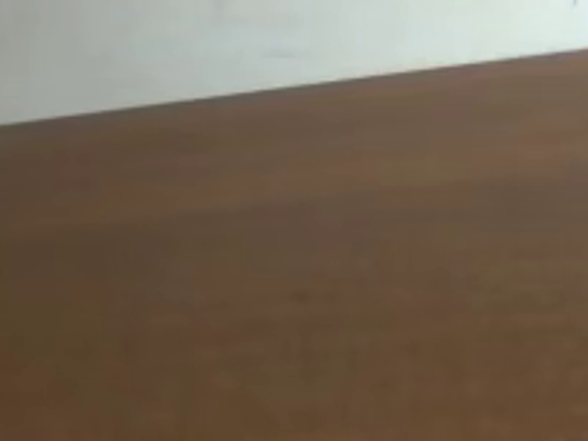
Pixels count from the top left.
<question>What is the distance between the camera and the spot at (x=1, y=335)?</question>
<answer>0.436 metres</answer>
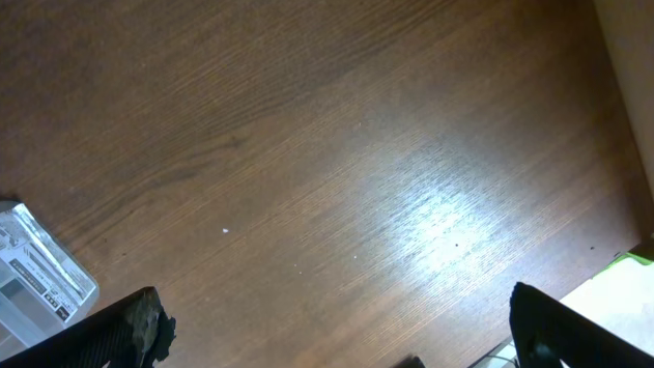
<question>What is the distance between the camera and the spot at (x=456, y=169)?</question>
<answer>0.353 metres</answer>
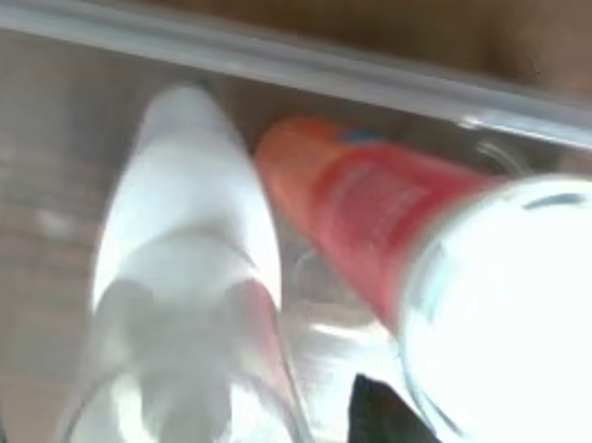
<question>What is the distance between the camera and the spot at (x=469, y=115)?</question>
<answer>0.230 metres</answer>
